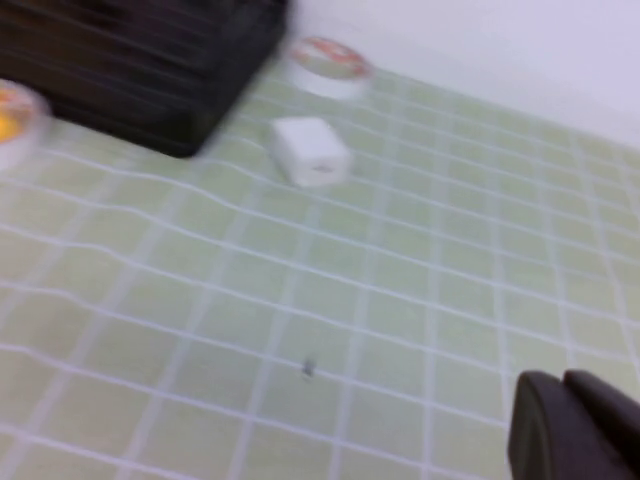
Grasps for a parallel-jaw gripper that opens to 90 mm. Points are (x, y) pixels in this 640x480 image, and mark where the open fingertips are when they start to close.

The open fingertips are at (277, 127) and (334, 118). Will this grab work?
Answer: No

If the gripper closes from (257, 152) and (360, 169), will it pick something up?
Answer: Yes

